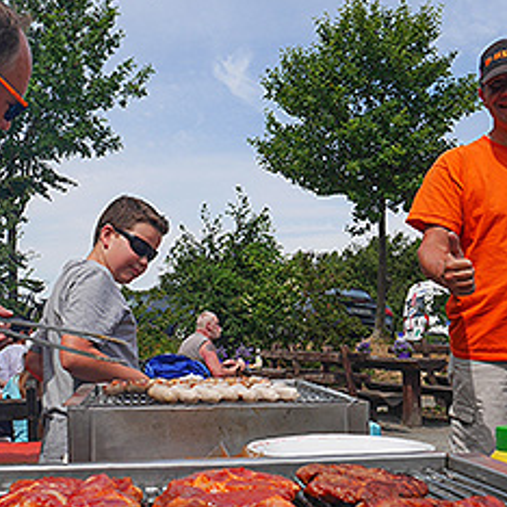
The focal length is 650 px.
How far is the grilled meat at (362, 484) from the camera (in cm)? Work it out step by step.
Edge pixels: (297, 479), (428, 489)
True size ≈ 32.7 cm
Apparent size = sqrt((428 - 297)^2 + (489 - 479)^2) = 131 px
Distance from the camera = focal length * true size / apparent size = 650 * 32.7 / 131 = 162.3 cm
